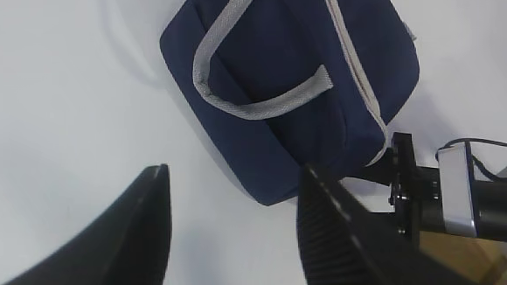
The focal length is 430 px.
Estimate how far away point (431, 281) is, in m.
0.067
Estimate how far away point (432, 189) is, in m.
0.386
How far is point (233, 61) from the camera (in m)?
0.406
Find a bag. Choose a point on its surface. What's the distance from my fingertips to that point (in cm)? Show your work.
Where the fingertips would meet: pixel (235, 197), depth ≈ 12.0 cm
Bag: pixel (288, 50), depth ≈ 36.2 cm
Ahead = object depth − fingertip depth = 36.2 − 12.0 = 24.2 cm
Right of the fingertips ≈ 5.0 cm
Down from the fingertips ≈ -6.0 cm
Distance = √(ahead² + right² + down²) = √(24.2² + 5.0² + (-6.0)²) = 25.4 cm
